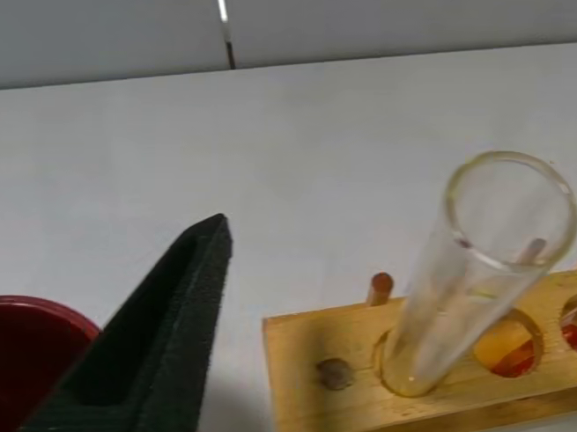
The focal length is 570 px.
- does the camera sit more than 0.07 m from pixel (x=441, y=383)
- yes
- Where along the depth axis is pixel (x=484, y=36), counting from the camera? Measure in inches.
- Roughly 13.1 in from the viewpoint.
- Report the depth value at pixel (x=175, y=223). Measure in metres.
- Around 0.293 m.
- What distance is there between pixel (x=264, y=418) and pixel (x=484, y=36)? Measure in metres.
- roughly 0.250 m
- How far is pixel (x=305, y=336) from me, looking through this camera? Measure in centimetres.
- 16.7 cm, roughly.
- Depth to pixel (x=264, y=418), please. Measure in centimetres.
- Close to 24.2 cm.
